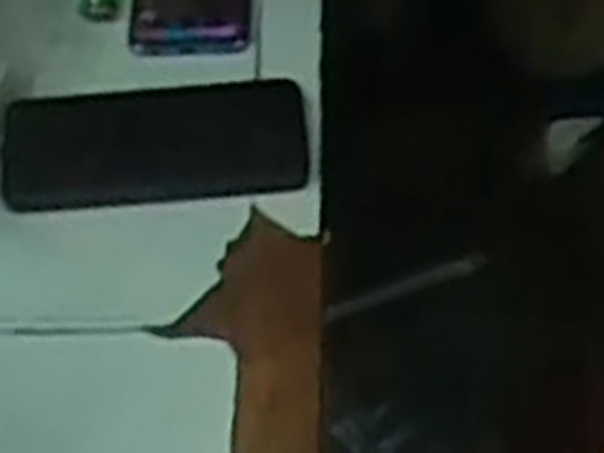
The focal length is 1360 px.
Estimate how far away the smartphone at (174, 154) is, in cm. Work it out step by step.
Opposite edges: (0, 161), (310, 136)
Real size across the view ≈ 17.3 cm
Size in the image = √((310 − 0)² + (161 − 136)²) = 311 px
Distance = focal length × real size / size in the image = 1360 × 17.3 / 311 = 75.7 cm
